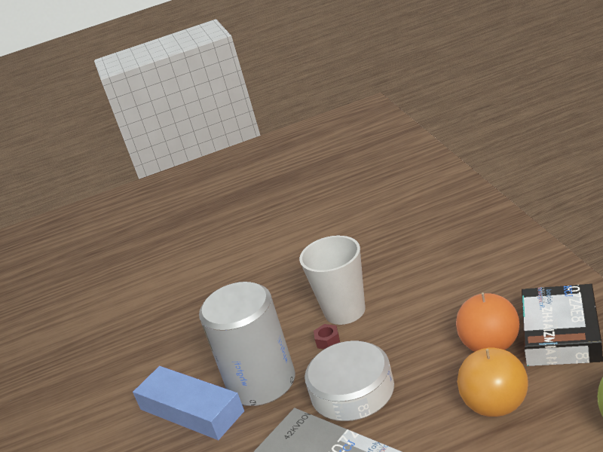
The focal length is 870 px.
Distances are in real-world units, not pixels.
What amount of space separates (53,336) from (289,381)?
0.35m

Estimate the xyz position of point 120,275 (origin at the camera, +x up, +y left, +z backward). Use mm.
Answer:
(-66, 243, -1165)

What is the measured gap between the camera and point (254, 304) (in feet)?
2.78

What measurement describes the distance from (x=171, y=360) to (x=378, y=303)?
0.24 metres

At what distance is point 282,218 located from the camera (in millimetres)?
1190

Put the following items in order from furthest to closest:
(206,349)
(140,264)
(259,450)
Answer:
1. (140,264)
2. (206,349)
3. (259,450)

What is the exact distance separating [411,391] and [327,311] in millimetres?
150

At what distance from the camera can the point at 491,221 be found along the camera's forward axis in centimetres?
106.6

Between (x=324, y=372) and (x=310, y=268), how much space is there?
124 mm

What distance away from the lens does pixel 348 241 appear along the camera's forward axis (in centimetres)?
96.1

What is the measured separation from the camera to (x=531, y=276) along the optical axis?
0.96 m

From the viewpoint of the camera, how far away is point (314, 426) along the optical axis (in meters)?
0.83

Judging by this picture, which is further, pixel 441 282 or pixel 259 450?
pixel 441 282

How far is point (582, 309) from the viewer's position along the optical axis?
2.806 feet

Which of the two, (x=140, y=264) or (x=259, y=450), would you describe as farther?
(x=140, y=264)

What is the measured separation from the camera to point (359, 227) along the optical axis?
1.12 meters

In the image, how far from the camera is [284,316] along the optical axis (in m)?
1.00

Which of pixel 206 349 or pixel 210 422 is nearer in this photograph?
pixel 210 422

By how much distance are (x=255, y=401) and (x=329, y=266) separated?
0.19m

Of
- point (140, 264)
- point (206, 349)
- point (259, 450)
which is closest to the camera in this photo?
point (259, 450)

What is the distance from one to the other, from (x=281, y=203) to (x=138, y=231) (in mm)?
214

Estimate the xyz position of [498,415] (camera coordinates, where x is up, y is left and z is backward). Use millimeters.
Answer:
(-171, -178, -783)

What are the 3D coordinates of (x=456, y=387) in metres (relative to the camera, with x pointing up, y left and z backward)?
(-0.157, -0.151, -0.844)
